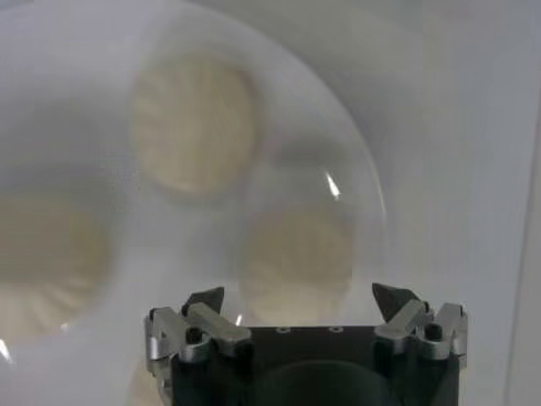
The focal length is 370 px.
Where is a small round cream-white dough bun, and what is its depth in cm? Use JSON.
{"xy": [194, 111], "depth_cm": 23.4}
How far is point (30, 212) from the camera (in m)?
0.21
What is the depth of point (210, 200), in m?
0.24
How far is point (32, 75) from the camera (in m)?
0.20
